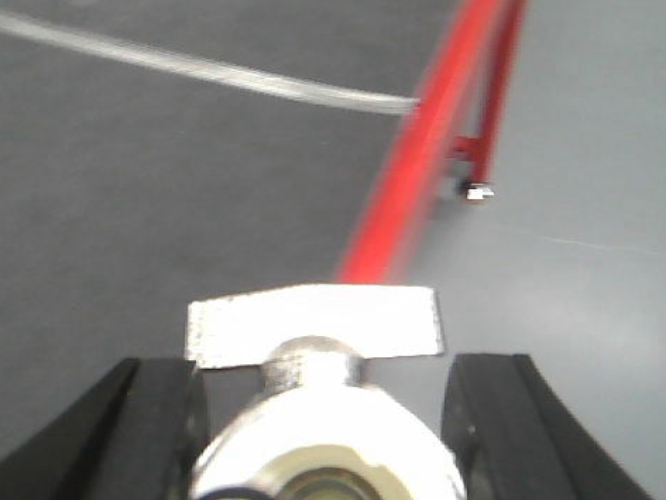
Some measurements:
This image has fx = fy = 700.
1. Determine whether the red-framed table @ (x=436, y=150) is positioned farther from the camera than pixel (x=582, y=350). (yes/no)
no
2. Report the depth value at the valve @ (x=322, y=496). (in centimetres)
11.5 centimetres
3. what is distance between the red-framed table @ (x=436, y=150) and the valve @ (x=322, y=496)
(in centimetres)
57.0 centimetres
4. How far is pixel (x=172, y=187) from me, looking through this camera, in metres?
0.622 metres
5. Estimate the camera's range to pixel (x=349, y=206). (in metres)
0.604 metres
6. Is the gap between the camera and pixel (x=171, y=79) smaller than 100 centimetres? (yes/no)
yes
